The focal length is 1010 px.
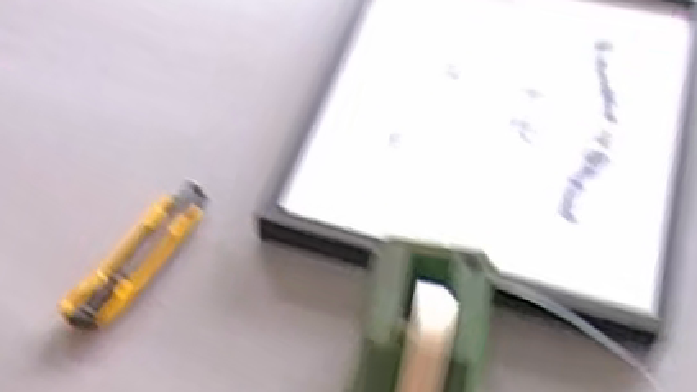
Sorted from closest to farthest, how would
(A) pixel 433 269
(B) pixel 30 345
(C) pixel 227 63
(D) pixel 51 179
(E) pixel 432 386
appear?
(E) pixel 432 386 < (A) pixel 433 269 < (B) pixel 30 345 < (D) pixel 51 179 < (C) pixel 227 63

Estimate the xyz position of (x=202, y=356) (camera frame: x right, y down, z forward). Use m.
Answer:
(-0.106, 0.116, 0.730)

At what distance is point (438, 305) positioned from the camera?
60.8 cm

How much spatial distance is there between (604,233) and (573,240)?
2.4 cm

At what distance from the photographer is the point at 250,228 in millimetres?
790

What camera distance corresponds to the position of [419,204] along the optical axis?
0.785 m

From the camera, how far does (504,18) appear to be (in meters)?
0.921

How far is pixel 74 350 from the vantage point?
0.716m

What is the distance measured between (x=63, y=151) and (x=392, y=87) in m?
0.295

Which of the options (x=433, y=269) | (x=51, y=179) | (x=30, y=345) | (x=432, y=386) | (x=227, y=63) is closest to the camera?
(x=432, y=386)

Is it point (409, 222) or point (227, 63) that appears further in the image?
point (227, 63)

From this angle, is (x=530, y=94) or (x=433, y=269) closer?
(x=433, y=269)

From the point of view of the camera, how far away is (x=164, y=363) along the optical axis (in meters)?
0.726

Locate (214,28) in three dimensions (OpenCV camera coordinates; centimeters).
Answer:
(-13.0, -16.2, 97.5)

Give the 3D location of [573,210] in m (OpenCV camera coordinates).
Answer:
(0.171, 0.011, 0.784)

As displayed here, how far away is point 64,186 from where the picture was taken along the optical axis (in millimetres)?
859

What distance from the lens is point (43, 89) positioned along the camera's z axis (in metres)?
0.927

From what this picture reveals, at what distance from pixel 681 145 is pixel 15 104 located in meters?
0.578

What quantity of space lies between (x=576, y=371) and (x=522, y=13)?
0.364m

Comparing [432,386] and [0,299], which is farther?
[0,299]

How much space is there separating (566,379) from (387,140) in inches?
9.55

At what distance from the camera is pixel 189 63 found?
0.954 m

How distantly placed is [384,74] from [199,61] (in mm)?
195
